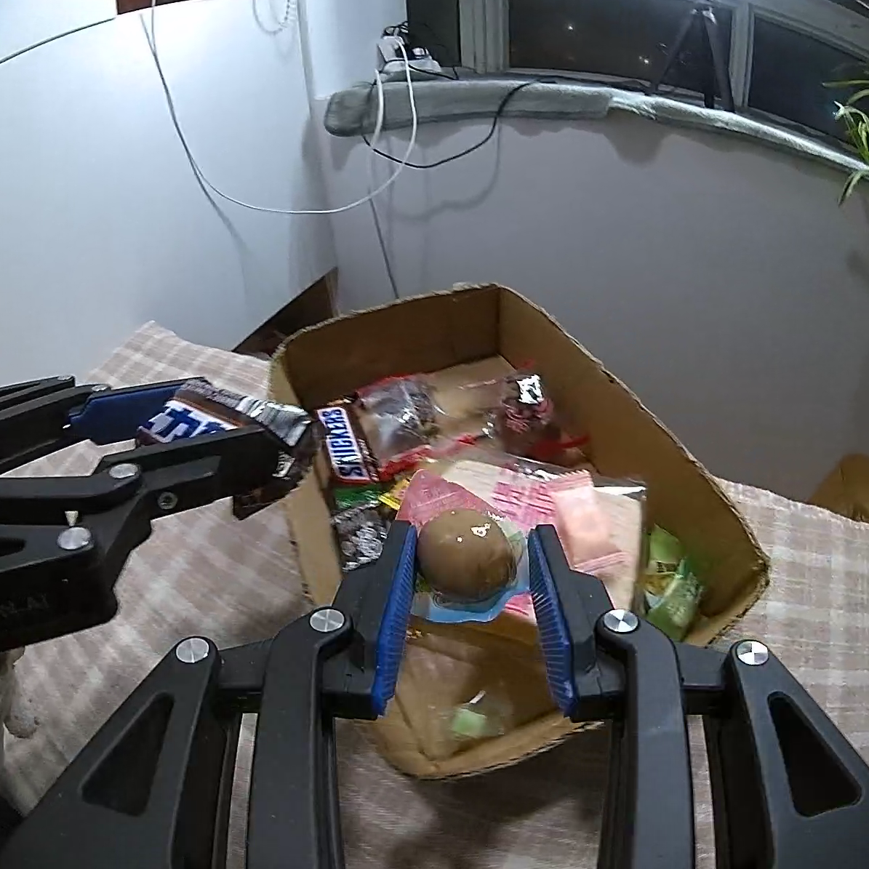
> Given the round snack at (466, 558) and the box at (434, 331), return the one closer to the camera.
round snack
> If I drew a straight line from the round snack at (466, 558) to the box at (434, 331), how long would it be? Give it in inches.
8.8
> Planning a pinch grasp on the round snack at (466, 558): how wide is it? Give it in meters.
0.024
